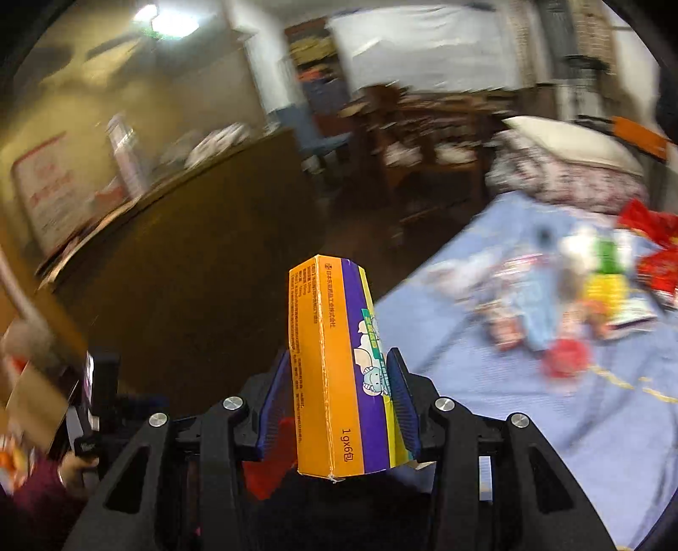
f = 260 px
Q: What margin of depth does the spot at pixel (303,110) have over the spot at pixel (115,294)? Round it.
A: 1.80 m.
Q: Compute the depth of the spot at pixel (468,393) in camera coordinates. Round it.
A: 0.19 m.
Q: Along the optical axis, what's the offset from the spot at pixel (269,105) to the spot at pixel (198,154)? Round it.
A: -1.44 m.
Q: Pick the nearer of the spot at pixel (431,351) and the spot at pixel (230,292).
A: The spot at pixel (431,351).
